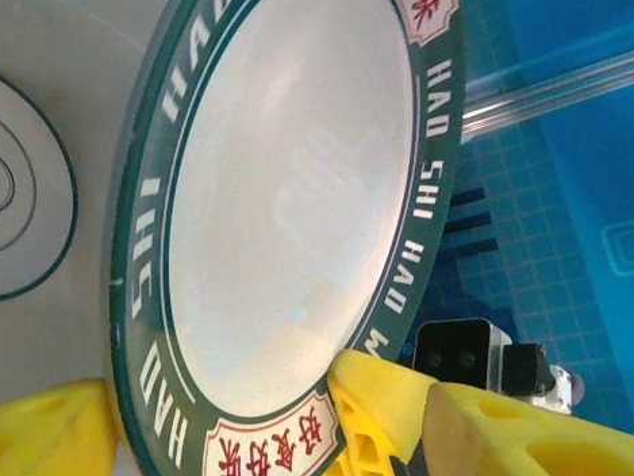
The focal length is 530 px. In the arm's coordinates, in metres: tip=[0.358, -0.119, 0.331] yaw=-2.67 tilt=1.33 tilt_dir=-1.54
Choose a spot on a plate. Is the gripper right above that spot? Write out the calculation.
Plate: pixel (14, 162)
Going straight down, the gripper lands at: (158, 426)
Offset right in the picture ≈ 0.089 m, after correcting for the viewing angle (in raw pixels, the point is left of the landing spot)
Offset up in the picture ≈ 0.247 m
Picture right, in the arm's axes = (cos(yaw), sin(yaw)) = (cos(-2.67), sin(-2.67)) = (-0.891, -0.454)
Picture up, in the arm's axes = (-sin(yaw), cos(yaw)) = (0.454, -0.891)
Move = offset right × picture right + offset up × picture up = 0.089 × (-0.891, -0.454) + 0.247 × (0.454, -0.891) = (0.033, -0.260) m
New position = tip + move = (0.358, -0.119) + (0.033, -0.260) = (0.391, -0.379) m
Length of the move = √(0.033² + (-0.260)²) = 0.262 m
Lined up (within 0.02 m)? 0.262 ≥ 0.02, so no
